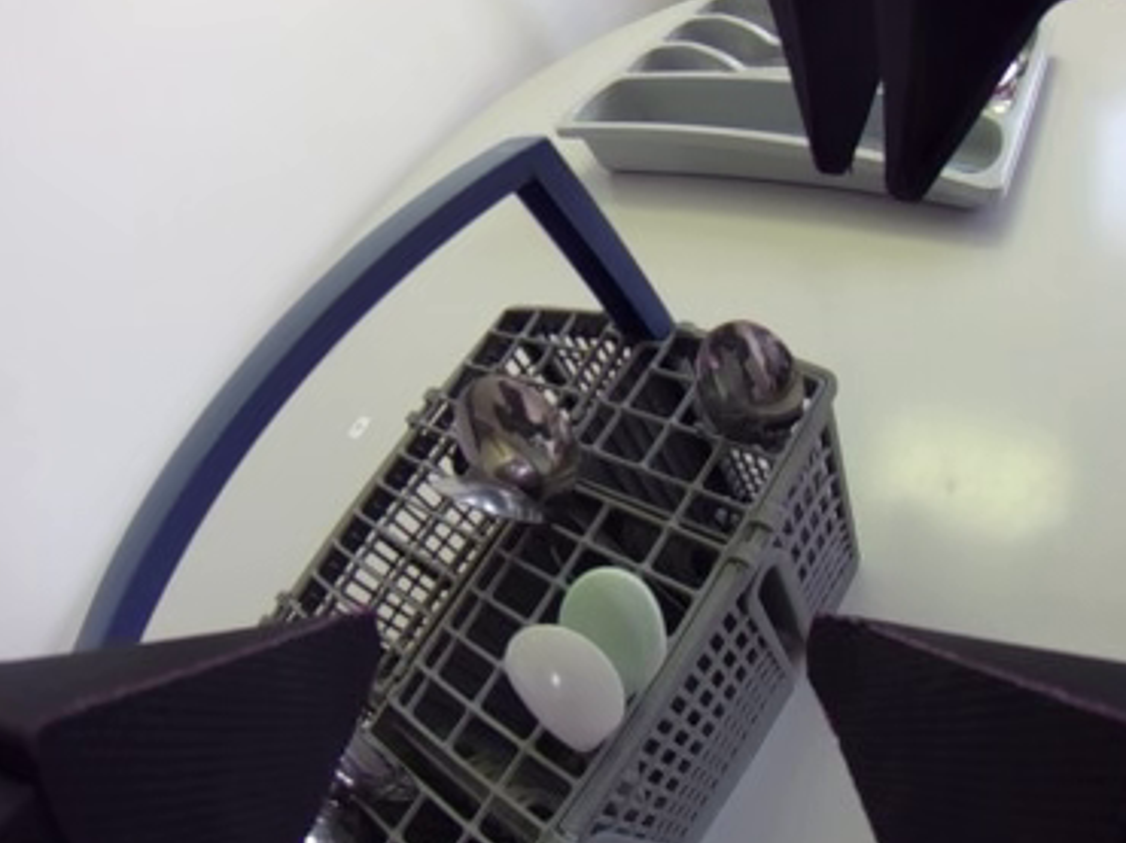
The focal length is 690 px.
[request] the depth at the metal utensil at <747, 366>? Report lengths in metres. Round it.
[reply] 0.19 m
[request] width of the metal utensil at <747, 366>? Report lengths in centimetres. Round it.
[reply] 3 cm
